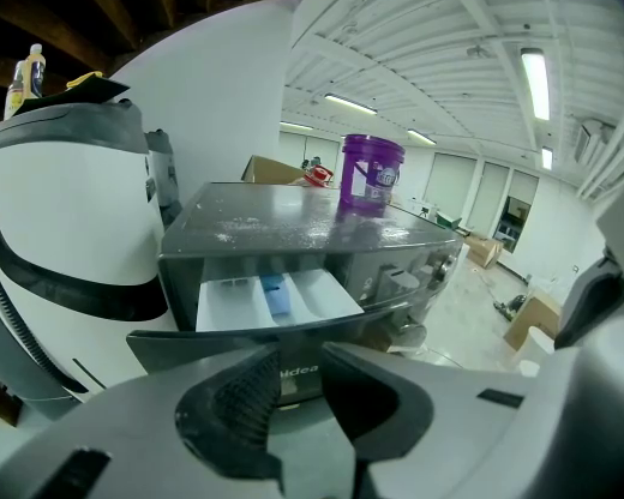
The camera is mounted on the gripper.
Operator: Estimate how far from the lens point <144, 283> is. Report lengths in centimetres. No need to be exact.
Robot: 31
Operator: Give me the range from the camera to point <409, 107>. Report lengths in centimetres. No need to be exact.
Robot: 310
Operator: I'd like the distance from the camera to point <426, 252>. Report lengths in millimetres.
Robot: 302
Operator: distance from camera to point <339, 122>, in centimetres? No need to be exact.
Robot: 494
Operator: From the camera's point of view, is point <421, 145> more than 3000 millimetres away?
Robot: yes
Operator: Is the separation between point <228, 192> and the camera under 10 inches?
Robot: no
